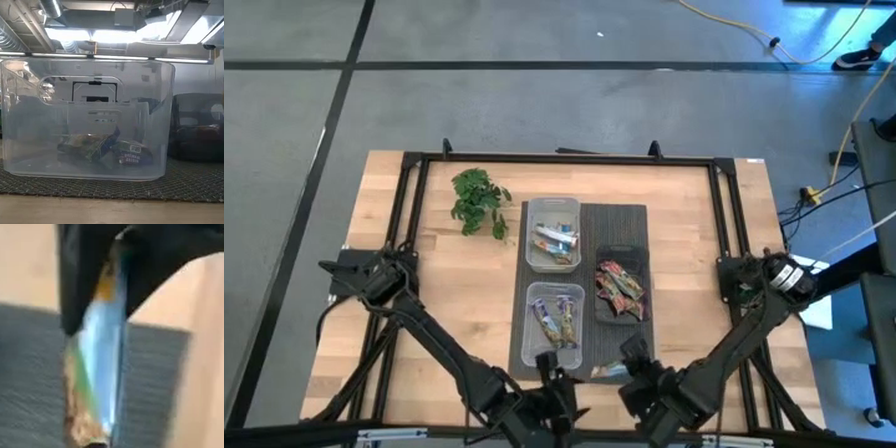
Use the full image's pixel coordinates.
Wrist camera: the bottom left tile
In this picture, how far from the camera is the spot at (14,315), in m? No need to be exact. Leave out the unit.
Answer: 0.36
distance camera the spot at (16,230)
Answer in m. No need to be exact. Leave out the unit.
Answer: 0.44
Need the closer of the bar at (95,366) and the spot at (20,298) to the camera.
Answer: bar at (95,366)
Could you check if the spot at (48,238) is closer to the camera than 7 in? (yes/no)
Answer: No
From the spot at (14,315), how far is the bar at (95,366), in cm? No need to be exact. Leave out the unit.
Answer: 17
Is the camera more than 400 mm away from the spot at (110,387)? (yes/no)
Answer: No
